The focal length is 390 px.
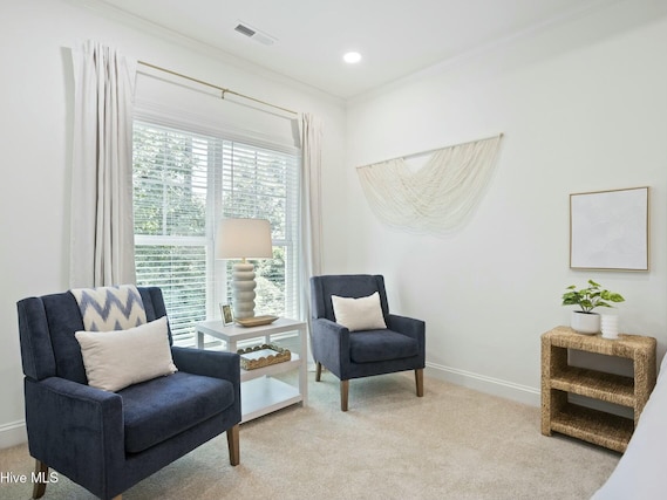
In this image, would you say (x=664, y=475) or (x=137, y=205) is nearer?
(x=664, y=475)

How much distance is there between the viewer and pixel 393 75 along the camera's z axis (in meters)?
3.66

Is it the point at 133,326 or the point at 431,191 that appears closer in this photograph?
the point at 133,326

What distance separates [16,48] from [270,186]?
6.41ft

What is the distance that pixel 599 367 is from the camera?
2.57m

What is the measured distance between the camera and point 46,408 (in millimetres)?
1630

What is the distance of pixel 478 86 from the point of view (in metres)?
3.19

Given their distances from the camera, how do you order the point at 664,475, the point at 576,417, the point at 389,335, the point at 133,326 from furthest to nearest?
the point at 389,335 > the point at 576,417 > the point at 133,326 > the point at 664,475

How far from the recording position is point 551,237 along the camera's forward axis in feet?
9.17

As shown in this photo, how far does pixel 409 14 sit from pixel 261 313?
2.63 meters

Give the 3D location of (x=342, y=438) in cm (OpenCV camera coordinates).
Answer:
(6, 113, 236)

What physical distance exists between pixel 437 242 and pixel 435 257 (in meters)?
0.13

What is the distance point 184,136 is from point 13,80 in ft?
3.49

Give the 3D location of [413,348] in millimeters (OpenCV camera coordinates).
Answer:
(597, 739, 2952)

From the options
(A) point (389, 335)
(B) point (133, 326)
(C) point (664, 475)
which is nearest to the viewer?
(C) point (664, 475)

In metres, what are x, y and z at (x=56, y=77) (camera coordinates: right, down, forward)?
(-1.71, -1.07, 2.40)

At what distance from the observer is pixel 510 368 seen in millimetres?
3001

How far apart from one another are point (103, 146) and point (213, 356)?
5.02 feet

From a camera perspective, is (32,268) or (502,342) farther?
(502,342)

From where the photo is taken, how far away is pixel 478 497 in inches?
71.0

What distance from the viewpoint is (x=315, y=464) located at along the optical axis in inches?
81.5

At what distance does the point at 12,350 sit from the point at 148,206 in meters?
1.19

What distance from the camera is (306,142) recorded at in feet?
12.3
